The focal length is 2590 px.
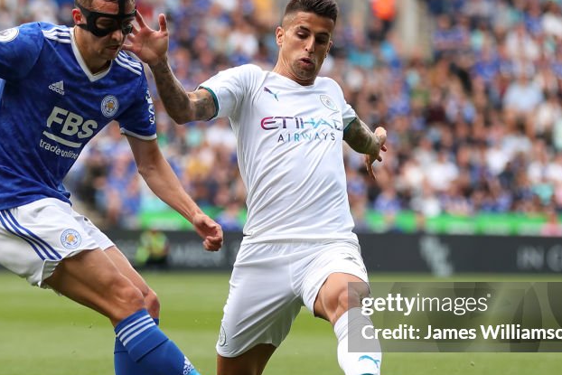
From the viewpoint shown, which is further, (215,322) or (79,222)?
(215,322)

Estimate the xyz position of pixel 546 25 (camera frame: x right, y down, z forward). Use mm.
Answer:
(7666, -4675, 74938)

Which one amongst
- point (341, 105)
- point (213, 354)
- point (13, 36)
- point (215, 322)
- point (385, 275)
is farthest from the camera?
point (385, 275)

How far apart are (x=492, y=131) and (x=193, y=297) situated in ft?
86.7

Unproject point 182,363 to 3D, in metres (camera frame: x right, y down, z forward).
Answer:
(-0.50, 0.89, 13.13)

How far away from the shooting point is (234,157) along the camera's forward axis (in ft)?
203

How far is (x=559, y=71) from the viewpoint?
7217 cm

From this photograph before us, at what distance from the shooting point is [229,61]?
64527mm

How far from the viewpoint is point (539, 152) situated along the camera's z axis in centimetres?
6777

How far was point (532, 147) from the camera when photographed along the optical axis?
68015 millimetres

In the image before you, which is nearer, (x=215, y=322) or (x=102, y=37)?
(x=102, y=37)

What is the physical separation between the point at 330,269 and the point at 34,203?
1652 millimetres

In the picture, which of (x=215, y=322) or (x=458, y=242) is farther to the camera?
(x=458, y=242)

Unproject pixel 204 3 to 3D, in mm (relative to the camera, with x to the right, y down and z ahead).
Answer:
(-1964, -4741, 66601)

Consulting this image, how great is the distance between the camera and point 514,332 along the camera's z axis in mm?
35293

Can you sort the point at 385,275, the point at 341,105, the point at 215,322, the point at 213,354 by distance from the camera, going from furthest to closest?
the point at 385,275 > the point at 215,322 > the point at 213,354 > the point at 341,105

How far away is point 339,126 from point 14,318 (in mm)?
20941

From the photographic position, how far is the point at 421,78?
69.6 m

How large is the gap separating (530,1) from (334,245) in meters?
62.9

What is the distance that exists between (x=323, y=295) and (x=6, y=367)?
1127 cm

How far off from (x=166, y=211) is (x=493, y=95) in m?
14.5

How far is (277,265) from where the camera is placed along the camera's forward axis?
1418cm

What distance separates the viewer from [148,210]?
5882cm
